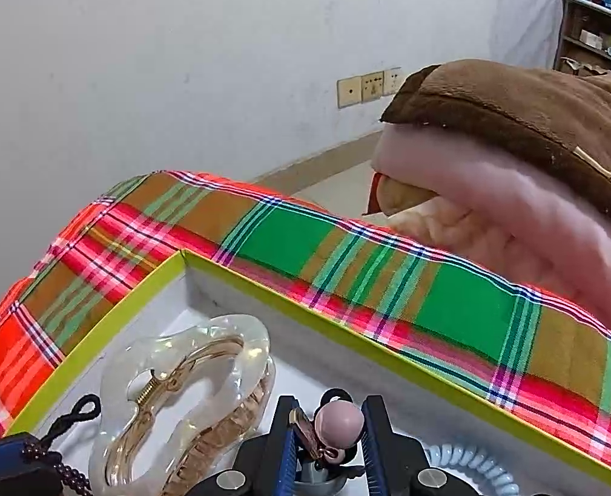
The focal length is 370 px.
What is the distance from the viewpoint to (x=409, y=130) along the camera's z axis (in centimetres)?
36.0

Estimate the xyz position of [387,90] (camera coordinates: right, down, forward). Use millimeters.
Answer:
(251, -514, 1103)

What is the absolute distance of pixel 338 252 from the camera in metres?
0.20

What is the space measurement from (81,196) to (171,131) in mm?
252

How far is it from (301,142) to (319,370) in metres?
0.96

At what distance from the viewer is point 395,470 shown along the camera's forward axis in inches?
2.96

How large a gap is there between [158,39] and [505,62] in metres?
1.40

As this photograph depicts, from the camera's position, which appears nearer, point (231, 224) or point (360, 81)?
point (231, 224)

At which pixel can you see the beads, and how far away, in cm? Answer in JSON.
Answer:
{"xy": [72, 484], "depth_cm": 10.9}

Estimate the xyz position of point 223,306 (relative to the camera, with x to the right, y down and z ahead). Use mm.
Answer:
(-41, 29, 181)

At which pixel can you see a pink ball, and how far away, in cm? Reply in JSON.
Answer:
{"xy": [340, 423], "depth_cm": 9.7}

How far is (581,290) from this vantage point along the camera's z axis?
247 mm

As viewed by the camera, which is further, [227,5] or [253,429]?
[227,5]

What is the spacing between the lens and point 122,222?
25.2 centimetres

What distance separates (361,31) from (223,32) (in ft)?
1.33

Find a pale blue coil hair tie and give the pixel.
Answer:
[475, 472]

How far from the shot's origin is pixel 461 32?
111.0 cm

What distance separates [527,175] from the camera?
0.27 meters

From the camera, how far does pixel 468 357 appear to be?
0.15m

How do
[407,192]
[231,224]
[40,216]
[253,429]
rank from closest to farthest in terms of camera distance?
1. [253,429]
2. [231,224]
3. [407,192]
4. [40,216]
